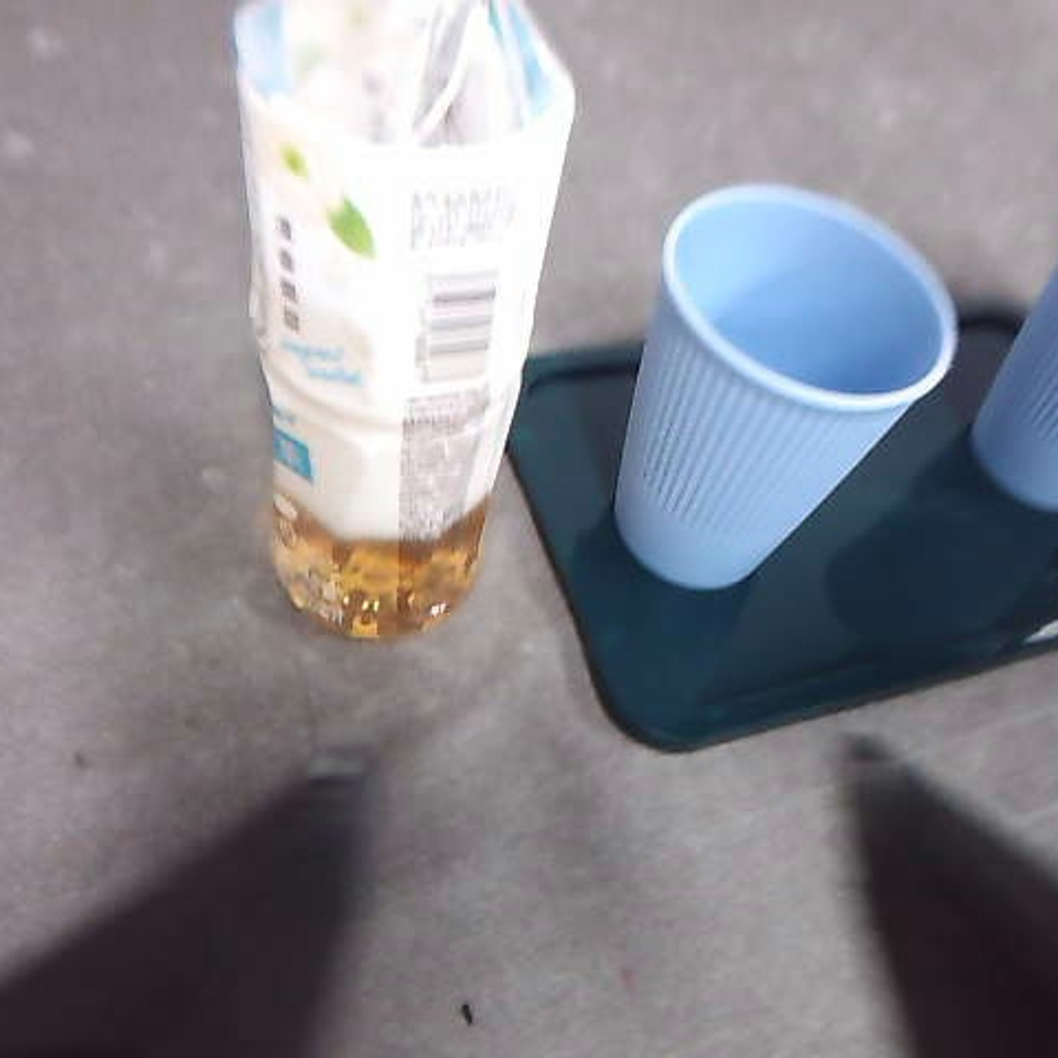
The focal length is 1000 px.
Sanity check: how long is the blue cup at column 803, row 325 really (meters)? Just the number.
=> 0.116
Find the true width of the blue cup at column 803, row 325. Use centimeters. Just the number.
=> 7.2
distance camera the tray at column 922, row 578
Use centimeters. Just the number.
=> 36.0
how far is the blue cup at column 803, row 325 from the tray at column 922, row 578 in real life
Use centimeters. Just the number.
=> 10.7
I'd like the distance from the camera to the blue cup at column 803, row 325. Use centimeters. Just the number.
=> 31.6
